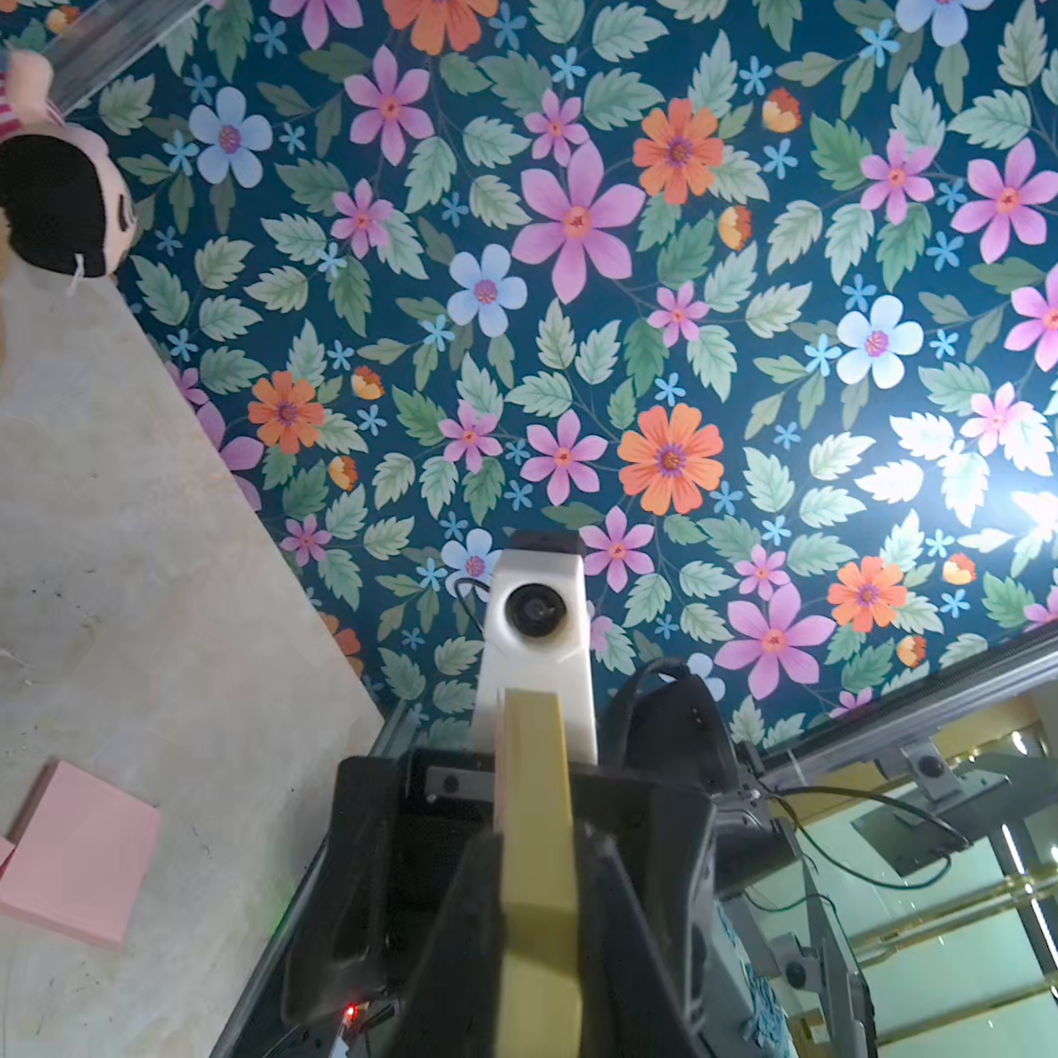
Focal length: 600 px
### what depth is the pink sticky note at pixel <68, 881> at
35.5 centimeters.

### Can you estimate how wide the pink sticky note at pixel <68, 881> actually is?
7.8 centimeters.

